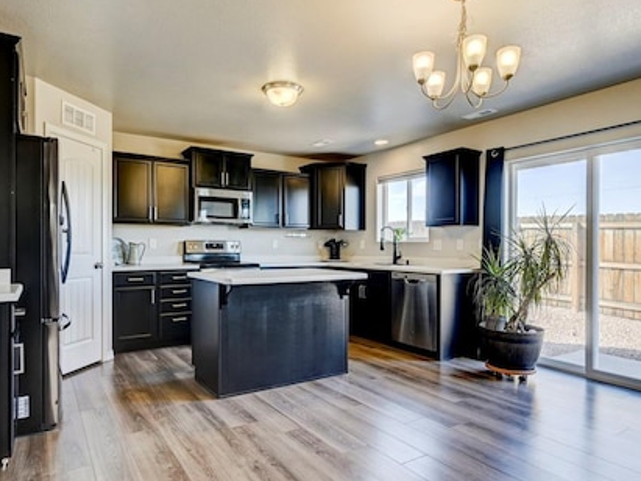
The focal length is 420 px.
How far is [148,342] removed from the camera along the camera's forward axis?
4473mm

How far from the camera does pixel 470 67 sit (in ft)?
7.78

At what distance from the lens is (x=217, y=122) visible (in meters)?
4.63

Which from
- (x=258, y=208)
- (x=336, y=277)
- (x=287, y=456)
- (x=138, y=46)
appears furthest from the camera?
(x=258, y=208)

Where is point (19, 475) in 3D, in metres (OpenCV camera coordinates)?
(-1.50, 1.17, 1.97)

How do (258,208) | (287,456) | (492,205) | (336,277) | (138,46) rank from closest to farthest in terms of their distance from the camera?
(287,456), (138,46), (336,277), (492,205), (258,208)

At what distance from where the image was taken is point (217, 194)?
5.35 metres

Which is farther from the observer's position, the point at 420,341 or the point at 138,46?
the point at 420,341

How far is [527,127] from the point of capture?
4.29 metres

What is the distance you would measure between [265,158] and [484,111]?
10.1 feet

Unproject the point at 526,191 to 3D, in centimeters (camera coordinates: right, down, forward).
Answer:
(204, -49, 441)

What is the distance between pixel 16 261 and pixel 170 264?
2.70 metres

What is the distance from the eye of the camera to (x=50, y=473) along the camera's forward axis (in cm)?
200

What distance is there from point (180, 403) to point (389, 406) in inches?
59.1

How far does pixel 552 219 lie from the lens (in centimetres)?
411

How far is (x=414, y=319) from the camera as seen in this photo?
181 inches

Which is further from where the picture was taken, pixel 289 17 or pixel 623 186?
pixel 623 186

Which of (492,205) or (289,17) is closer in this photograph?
(289,17)

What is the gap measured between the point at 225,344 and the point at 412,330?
2.27 metres

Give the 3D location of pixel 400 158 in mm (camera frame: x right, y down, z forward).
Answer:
(1041, -1090, 5777)

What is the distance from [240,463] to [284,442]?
1.05 ft

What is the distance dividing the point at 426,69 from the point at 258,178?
366 cm

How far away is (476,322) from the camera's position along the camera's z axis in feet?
14.7
